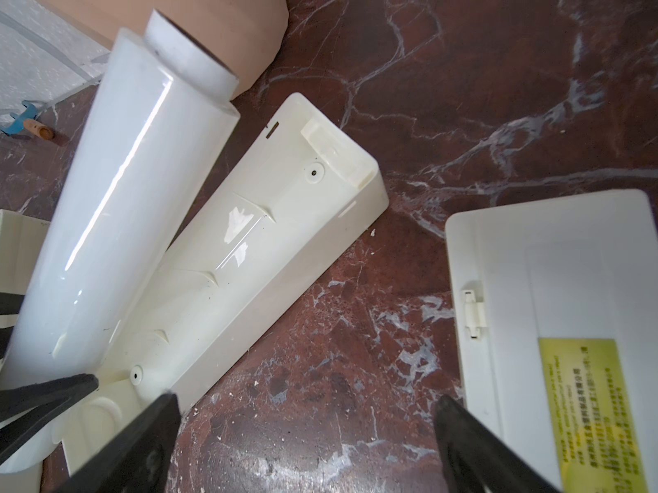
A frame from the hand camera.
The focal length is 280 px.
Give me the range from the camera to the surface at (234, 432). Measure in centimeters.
approx. 24.1 centimeters
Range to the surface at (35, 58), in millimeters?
approx. 426 millimeters
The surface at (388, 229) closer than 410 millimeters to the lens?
yes
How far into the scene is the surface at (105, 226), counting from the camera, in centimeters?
approx. 12.8 centimeters
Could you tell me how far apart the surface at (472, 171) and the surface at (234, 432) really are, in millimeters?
approx. 282 millimeters
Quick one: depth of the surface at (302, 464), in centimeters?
approx. 21.8 centimeters
